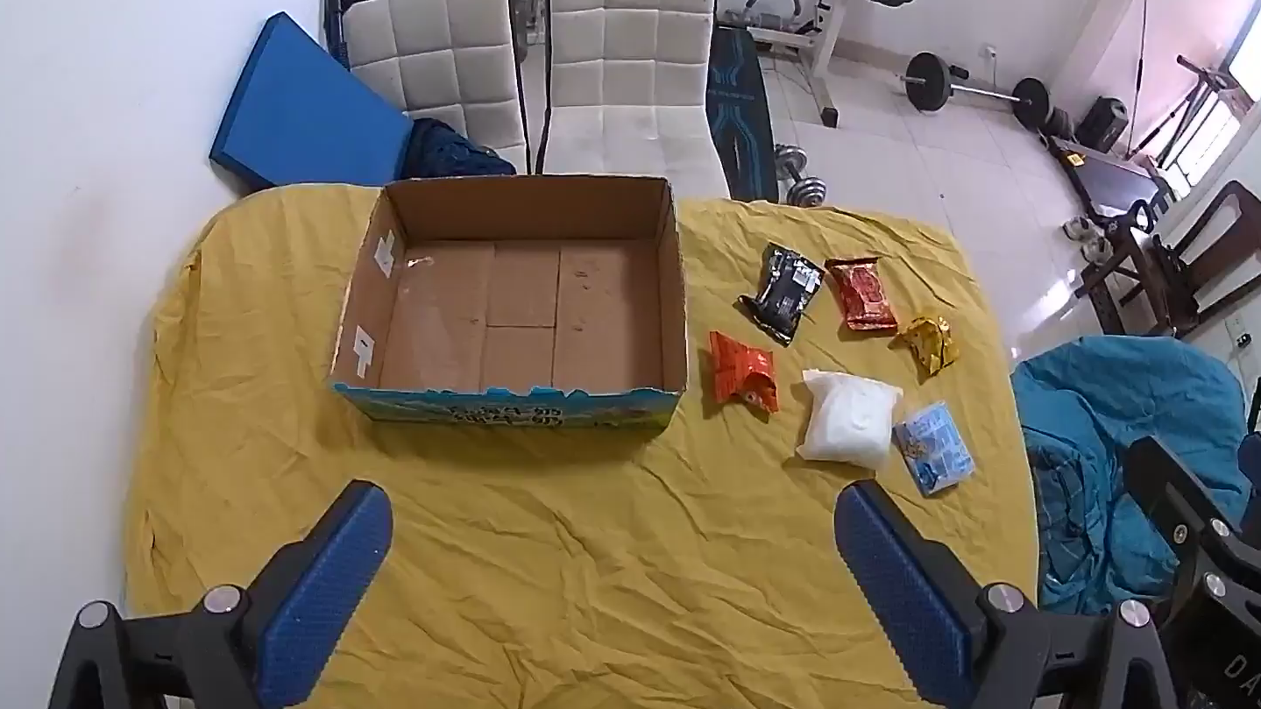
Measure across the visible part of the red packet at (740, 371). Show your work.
True size ~ 7.1 cm
Endpoints: (714, 374), (774, 369)
Size in pixels = sqrt((774 - 714)**2 + (374 - 369)**2) = 60 px
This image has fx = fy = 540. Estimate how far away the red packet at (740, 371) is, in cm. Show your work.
Distance from the camera = focal length * true size / size in pixels = 540 * 7.1 / 60 = 63.9 cm
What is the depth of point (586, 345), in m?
0.63
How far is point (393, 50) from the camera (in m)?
1.01
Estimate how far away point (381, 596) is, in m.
0.47
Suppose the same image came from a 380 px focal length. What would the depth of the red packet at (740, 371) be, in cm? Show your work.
Distance from the camera = focal length * true size / size in pixels = 380 * 7.1 / 60 = 45.0 cm
